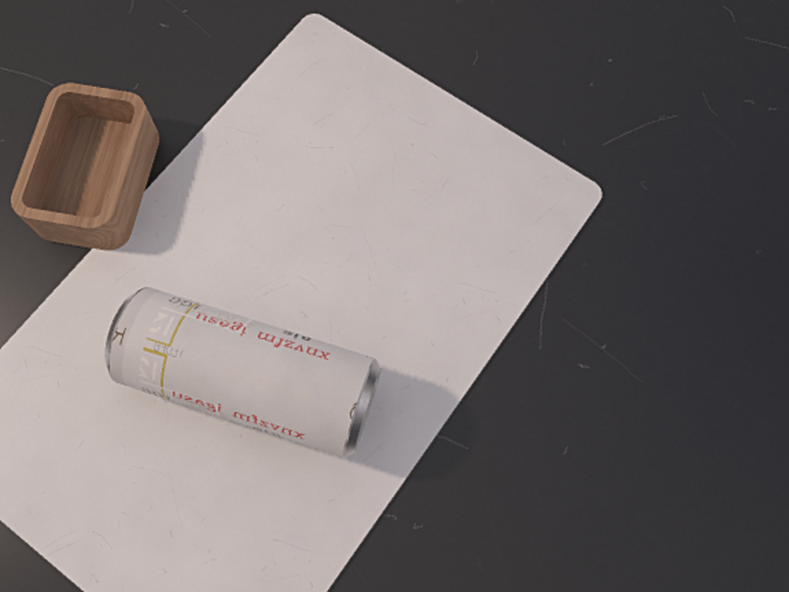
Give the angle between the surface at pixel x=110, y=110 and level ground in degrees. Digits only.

90

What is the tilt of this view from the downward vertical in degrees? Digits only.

20

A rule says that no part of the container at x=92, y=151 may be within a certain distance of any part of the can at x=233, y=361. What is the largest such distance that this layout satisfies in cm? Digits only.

5

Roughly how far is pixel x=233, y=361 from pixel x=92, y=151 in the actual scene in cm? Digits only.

18

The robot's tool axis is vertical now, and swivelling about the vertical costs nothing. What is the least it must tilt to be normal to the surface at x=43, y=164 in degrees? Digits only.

90

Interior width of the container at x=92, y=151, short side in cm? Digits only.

5

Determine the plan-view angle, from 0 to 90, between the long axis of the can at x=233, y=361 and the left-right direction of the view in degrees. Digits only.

17

